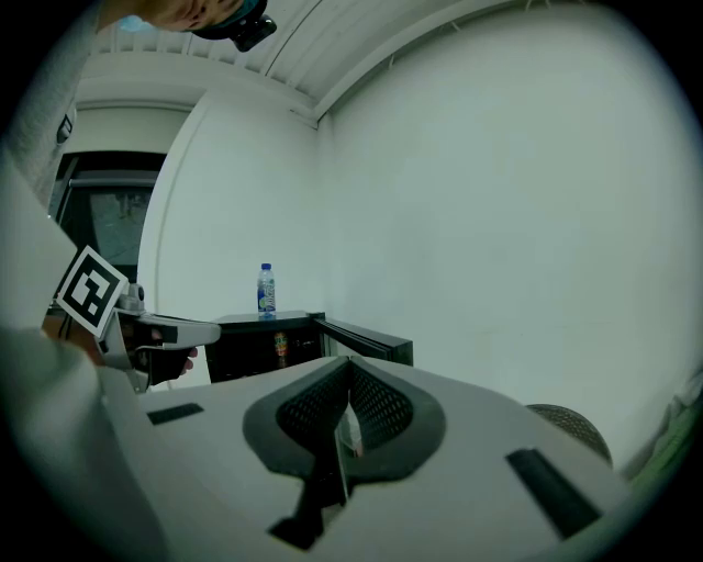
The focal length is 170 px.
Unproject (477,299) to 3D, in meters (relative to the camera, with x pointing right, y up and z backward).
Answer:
(0.437, -0.077, -0.503)

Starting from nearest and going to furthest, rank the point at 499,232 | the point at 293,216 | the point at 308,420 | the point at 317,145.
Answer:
the point at 308,420
the point at 499,232
the point at 293,216
the point at 317,145

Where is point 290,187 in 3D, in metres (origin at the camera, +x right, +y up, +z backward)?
(-0.421, 0.607, -0.999)

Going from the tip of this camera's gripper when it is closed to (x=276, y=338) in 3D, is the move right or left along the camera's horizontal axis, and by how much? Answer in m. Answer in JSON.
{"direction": "left", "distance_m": 0.305}

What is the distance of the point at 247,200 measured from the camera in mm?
810

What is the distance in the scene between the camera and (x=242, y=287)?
757 mm

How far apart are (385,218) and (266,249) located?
2.173ft

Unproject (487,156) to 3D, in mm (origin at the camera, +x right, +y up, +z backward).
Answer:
(500, 452, -434)

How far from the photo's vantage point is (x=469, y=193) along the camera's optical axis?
50.6 cm

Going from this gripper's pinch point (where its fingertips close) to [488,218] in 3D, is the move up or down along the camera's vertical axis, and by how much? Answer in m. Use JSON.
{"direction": "up", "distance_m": 0.256}

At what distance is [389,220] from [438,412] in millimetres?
810

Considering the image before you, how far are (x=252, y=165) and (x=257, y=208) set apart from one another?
1.025 ft

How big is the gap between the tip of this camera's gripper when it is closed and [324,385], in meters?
0.029

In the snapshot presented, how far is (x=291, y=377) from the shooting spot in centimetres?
7.8

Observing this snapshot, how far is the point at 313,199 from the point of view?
111.4 centimetres

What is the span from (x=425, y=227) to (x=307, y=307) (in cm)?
77.9

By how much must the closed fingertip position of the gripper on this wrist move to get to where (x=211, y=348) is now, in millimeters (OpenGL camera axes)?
(-404, -154, -267)

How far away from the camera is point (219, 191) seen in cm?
70.2

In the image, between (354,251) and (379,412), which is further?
(354,251)

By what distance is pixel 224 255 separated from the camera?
71.3 cm

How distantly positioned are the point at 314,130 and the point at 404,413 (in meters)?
1.844

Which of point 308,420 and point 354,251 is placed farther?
point 354,251

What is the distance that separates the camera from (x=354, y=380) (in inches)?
3.89

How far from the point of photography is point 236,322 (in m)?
0.431

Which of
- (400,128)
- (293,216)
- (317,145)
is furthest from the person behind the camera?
(317,145)

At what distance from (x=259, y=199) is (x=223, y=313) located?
2.196 ft
